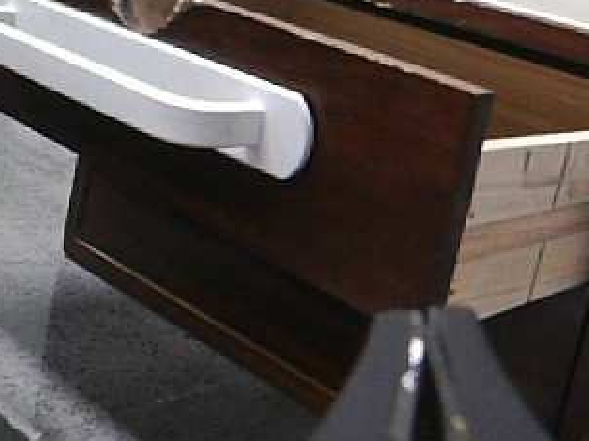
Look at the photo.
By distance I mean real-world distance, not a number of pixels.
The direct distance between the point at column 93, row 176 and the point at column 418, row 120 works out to 340 mm.
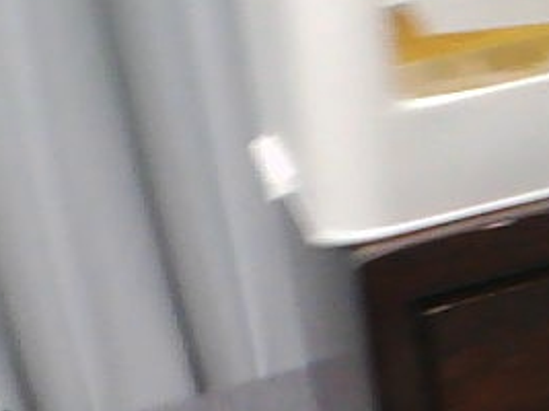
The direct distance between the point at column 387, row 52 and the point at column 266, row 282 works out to 580 mm.
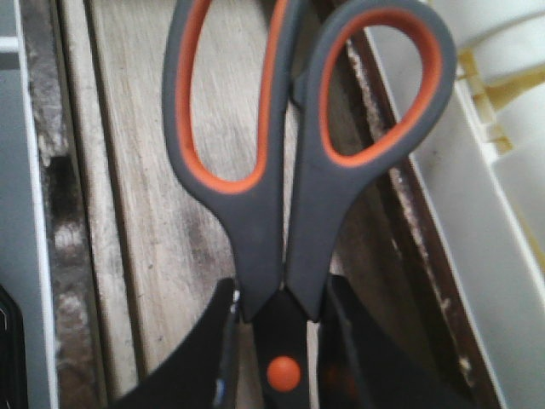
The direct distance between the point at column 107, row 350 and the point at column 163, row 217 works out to 66 mm.
